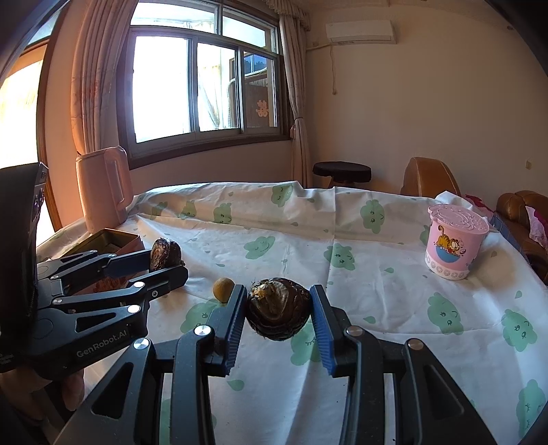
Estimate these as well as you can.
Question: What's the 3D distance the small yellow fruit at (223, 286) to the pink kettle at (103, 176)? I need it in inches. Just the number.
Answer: 18.2

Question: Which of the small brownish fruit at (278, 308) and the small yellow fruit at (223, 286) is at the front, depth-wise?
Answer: small brownish fruit

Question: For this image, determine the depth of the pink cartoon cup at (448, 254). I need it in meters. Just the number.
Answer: 0.211

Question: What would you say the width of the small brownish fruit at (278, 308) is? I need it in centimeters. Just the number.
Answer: 3.4

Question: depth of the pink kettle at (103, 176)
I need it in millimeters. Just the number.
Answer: 383

